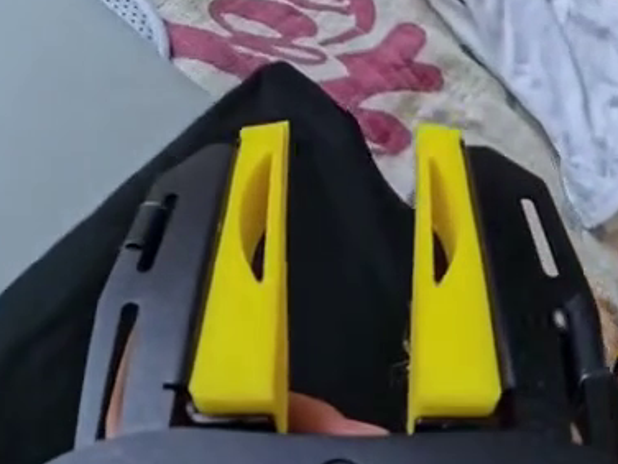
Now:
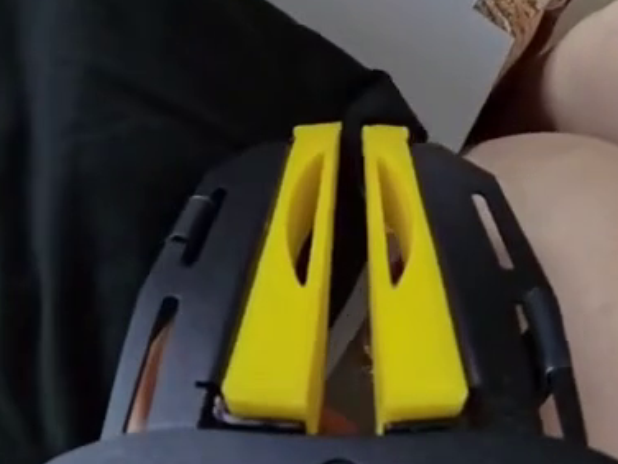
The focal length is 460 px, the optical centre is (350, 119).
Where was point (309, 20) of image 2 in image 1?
out of view
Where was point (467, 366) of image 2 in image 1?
on the gripper
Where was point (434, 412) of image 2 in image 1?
on the gripper
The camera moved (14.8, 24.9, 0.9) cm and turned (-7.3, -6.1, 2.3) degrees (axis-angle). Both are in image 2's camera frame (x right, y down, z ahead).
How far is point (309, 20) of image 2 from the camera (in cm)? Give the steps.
Same point in image 1: out of view, so can't triangulate
Estimated depth ≈ 21.8 cm
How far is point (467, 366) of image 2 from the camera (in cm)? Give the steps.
Same point in image 1: it moves with the camera, so can't triangulate
Estimated depth ≈ 6.5 cm
